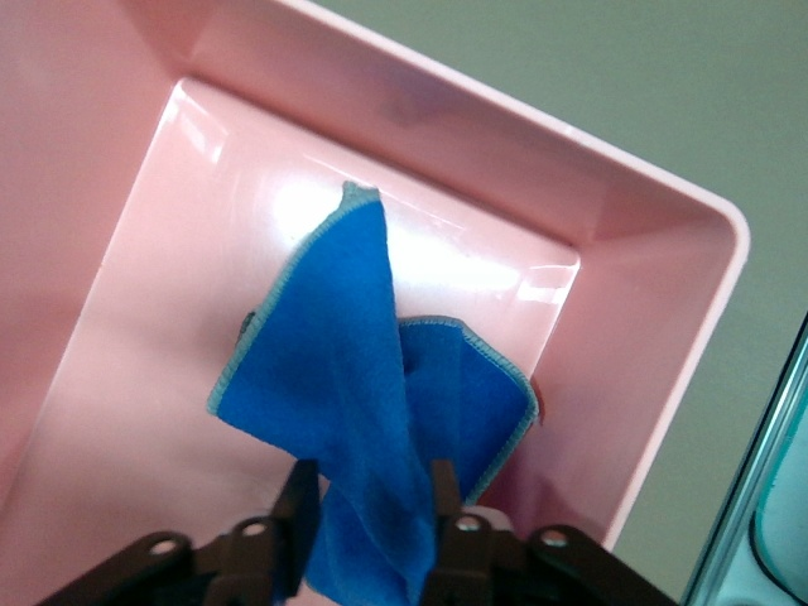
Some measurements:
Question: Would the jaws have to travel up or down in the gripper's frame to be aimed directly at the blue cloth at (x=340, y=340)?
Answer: Up.

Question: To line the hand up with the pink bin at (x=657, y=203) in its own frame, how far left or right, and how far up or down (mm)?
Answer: 95 mm right, 93 mm up.

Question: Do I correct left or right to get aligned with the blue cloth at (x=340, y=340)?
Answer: Left.

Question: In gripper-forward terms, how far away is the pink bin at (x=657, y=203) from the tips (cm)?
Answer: 1 cm.

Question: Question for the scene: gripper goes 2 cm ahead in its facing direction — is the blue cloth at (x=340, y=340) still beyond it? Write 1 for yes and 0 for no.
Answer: 1

